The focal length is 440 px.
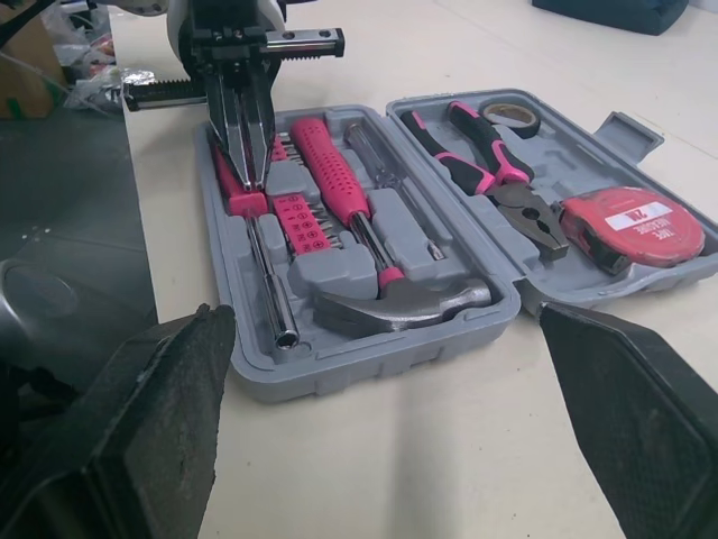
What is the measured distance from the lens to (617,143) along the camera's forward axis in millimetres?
276

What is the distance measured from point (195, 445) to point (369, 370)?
3.88 inches

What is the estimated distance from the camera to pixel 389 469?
5.86 inches

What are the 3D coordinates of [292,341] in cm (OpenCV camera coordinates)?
(-2.6, 2.7, 17.0)

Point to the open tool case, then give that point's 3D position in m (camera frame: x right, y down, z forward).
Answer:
(359, 364), at (0.000, 0.034, 0.160)

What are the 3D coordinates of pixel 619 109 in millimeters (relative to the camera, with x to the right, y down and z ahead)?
(221, -137, 373)

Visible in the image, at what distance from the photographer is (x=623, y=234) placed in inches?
8.44

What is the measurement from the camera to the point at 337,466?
0.488ft

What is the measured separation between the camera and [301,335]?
178 mm

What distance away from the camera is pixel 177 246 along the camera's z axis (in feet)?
0.72

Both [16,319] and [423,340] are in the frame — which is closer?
[423,340]

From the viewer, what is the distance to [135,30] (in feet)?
1.45

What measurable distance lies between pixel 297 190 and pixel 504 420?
0.15 meters

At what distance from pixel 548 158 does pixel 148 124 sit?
27.1cm

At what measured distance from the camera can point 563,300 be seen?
7.24 inches

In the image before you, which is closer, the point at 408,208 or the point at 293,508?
the point at 293,508

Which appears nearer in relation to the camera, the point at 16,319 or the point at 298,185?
the point at 298,185
